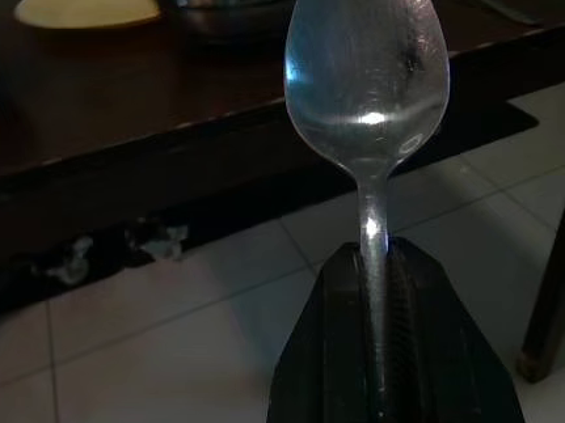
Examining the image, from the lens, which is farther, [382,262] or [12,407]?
[12,407]

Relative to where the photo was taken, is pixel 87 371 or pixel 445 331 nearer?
pixel 445 331

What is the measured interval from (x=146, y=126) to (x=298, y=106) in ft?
0.773

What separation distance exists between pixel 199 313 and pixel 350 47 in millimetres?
968

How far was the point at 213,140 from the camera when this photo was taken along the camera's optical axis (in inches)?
13.97

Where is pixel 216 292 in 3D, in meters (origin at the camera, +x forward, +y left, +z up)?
(1.083, 0.129, -0.161)

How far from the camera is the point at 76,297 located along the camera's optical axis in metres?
1.120

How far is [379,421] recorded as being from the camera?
0.237 ft

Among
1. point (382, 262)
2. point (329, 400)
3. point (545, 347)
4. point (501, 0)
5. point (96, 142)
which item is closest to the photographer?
point (329, 400)

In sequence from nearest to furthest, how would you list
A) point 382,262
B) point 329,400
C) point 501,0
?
point 329,400, point 382,262, point 501,0

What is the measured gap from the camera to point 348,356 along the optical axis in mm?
73

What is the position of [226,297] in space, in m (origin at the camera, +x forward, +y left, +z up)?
(1.071, 0.109, -0.169)

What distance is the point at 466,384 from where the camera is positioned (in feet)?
0.227

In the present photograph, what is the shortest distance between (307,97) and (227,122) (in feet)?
0.749

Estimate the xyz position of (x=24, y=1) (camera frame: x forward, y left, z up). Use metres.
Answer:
(0.565, 0.269, 0.219)

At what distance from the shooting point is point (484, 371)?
0.073m

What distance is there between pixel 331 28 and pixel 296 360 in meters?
0.082

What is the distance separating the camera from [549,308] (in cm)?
74.2

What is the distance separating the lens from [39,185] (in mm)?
339

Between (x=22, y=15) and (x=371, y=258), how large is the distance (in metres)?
0.555

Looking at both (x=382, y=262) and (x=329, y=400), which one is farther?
(x=382, y=262)

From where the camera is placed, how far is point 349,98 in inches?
4.77

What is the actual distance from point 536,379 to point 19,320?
37.76 inches
